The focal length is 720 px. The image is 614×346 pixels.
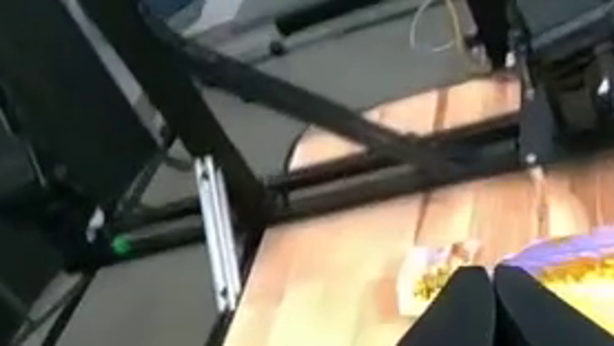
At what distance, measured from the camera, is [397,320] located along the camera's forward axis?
604mm

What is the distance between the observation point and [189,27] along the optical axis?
10.821 ft

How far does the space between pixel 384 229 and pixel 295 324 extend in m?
0.13

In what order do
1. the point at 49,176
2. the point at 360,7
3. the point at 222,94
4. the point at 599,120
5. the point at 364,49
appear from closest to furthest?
the point at 599,120 < the point at 222,94 < the point at 49,176 < the point at 360,7 < the point at 364,49

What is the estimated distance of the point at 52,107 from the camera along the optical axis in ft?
8.91

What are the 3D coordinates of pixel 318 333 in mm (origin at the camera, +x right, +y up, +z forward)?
(12, -142, 643)

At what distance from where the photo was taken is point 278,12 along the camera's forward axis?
3.739ft

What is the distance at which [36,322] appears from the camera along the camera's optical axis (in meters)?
2.54

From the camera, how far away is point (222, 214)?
758mm

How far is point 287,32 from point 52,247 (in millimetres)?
475

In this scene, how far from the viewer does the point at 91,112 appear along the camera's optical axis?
2875 millimetres

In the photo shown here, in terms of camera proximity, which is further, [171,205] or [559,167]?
[171,205]

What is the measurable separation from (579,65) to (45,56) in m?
2.44

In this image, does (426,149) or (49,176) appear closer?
(426,149)

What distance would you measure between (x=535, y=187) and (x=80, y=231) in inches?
21.36

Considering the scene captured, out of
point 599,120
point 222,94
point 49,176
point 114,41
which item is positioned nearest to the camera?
point 599,120

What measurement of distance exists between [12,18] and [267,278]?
7.161 ft

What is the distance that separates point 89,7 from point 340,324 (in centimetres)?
35.3

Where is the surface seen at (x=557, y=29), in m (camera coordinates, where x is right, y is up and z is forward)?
(0.208, 0.119, 0.571)

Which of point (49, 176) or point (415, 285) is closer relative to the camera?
point (415, 285)

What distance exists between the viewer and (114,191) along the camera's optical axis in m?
2.92

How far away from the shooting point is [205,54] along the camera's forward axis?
691 mm

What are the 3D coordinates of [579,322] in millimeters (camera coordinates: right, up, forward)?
(32, -17, 79)
